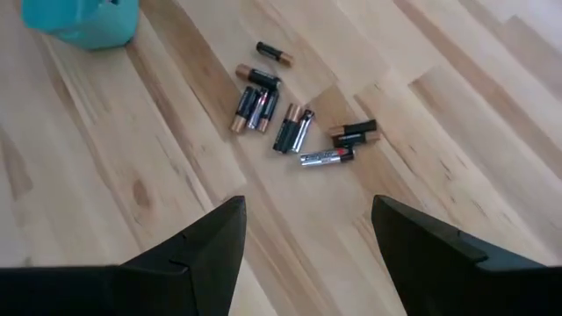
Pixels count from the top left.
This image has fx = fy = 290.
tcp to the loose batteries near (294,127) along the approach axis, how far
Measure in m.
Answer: 0.175
